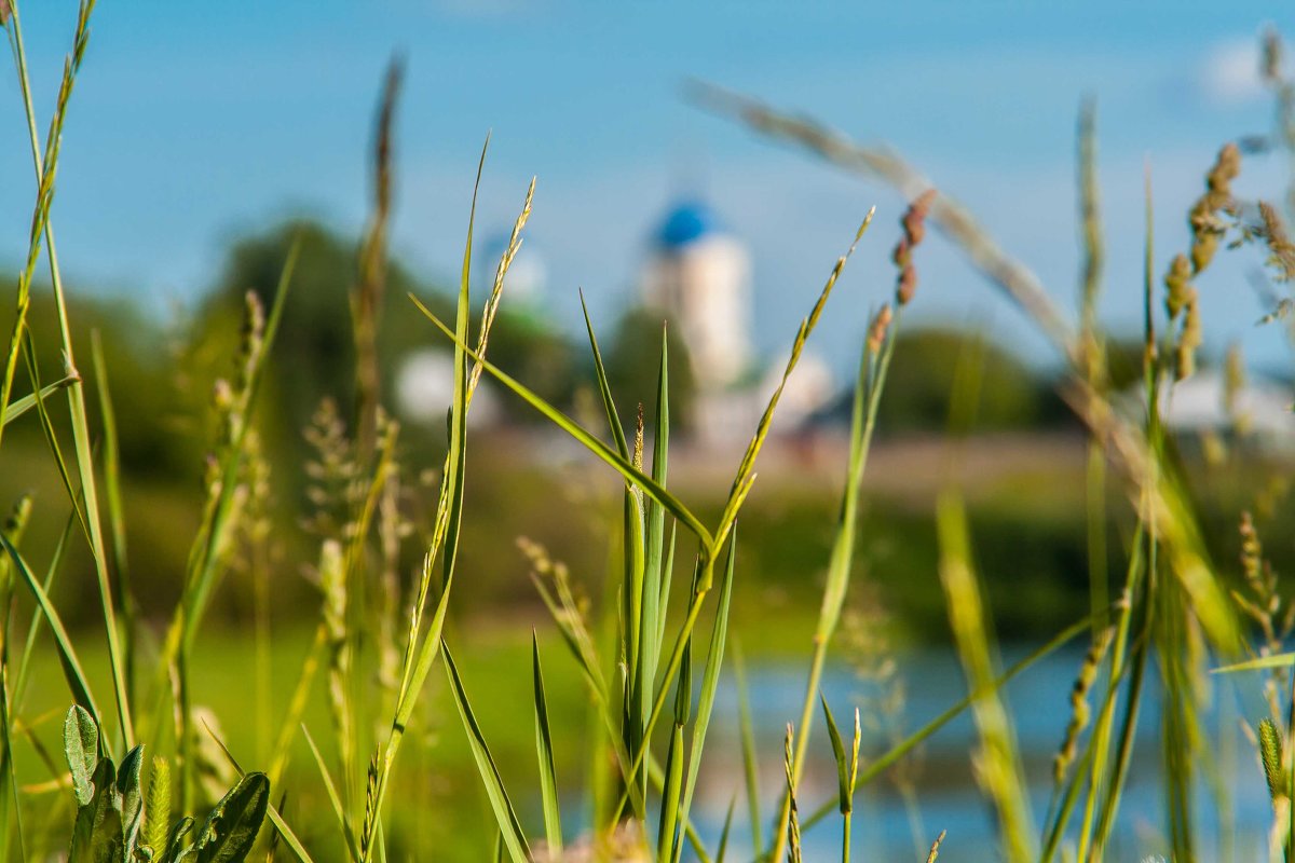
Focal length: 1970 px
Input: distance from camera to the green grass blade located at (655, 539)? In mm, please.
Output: 743 mm
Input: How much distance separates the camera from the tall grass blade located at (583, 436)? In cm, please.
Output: 71.3 cm
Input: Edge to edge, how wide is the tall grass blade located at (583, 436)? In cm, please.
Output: 0.5 cm
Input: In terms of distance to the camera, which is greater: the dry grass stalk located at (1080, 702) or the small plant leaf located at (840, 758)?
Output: the dry grass stalk
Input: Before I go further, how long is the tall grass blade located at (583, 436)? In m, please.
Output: 0.140 m
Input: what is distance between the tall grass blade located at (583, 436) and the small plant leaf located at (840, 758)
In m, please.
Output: 0.154 m
